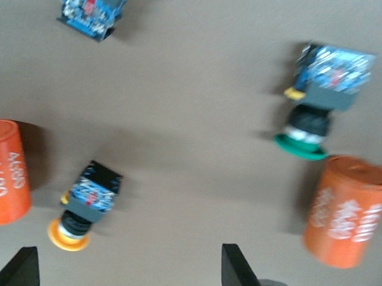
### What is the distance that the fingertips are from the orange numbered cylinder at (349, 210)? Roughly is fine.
Approximately 0.17 m.

